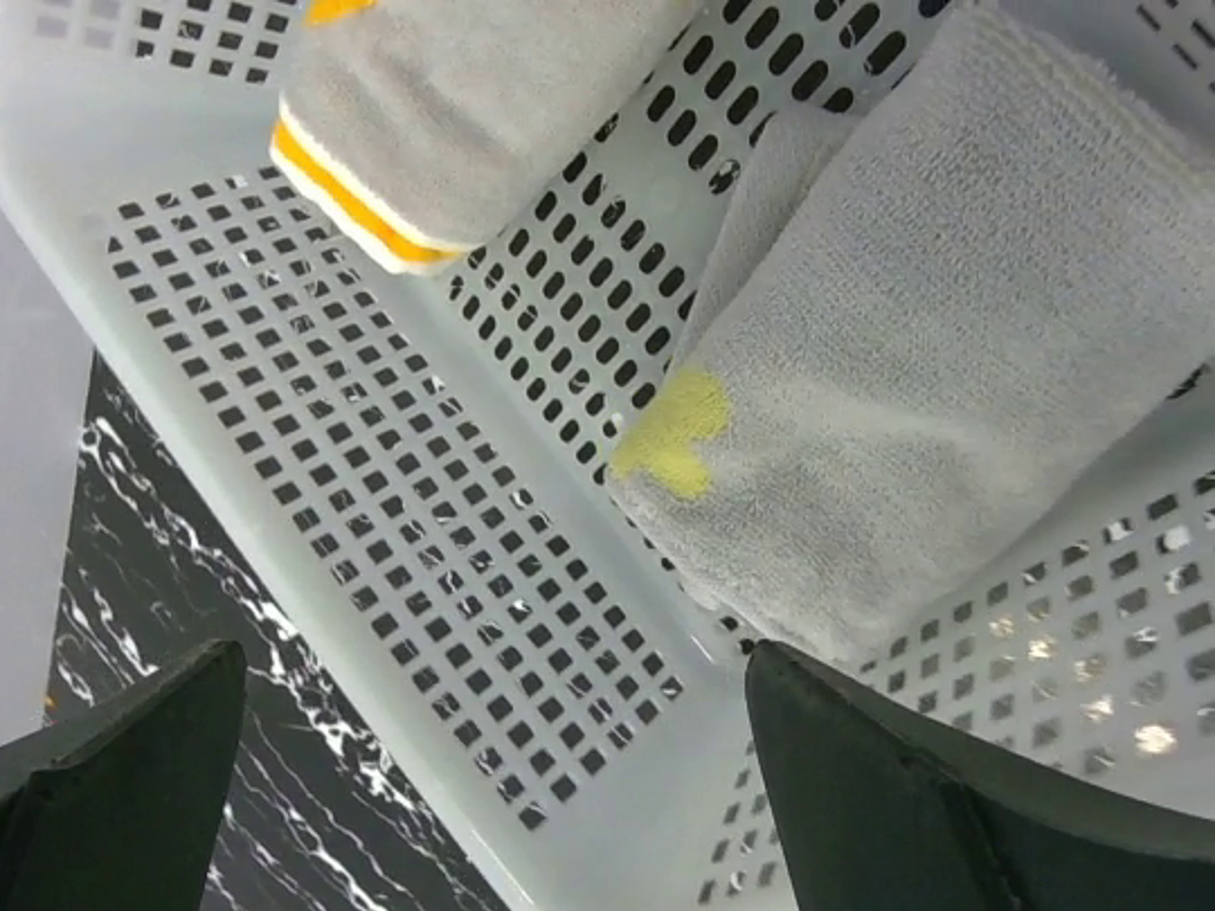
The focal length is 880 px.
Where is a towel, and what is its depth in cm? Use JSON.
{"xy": [982, 298], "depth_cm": 16.3}
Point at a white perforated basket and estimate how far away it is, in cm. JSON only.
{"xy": [392, 439], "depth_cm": 29.9}
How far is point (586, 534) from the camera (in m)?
0.31
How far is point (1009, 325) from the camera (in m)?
0.16
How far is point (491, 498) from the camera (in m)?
0.30
